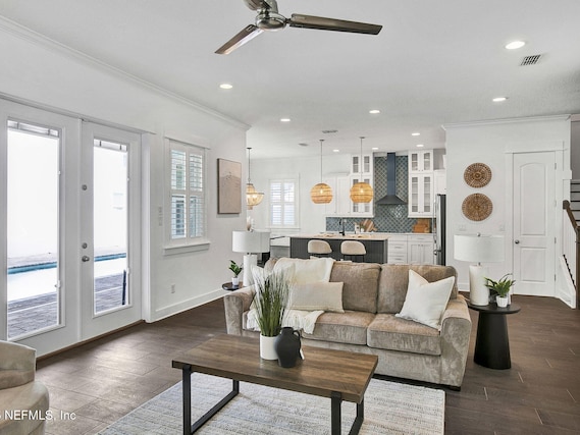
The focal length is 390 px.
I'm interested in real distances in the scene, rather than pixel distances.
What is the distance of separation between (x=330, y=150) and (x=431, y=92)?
453 centimetres

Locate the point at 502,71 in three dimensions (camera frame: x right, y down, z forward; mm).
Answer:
(2286, -1571, 4199)

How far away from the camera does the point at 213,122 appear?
588 centimetres

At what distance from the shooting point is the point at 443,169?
9.00 meters

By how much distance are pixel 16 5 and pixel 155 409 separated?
307 centimetres

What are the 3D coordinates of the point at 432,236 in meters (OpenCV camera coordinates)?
(3.17, 0.43, 8.65)

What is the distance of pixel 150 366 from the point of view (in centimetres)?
339

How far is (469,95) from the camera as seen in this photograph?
5003mm

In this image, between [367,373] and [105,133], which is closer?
[367,373]

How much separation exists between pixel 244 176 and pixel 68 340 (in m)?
3.74

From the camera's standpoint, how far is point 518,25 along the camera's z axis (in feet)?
10.4

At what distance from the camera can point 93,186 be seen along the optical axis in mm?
4048

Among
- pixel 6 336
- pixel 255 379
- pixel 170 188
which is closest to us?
pixel 255 379

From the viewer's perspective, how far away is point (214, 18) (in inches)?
121

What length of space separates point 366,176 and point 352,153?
2.29ft

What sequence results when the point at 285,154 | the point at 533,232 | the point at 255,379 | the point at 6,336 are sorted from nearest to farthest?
the point at 255,379 < the point at 6,336 < the point at 533,232 < the point at 285,154

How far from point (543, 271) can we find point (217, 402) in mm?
5770

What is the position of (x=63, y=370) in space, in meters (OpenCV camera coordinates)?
(-1.91, 1.29, 3.29)

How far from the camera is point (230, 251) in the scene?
636 cm

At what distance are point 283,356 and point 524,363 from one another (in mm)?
2525

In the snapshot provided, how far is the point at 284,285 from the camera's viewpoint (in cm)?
229

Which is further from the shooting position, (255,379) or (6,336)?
(6,336)
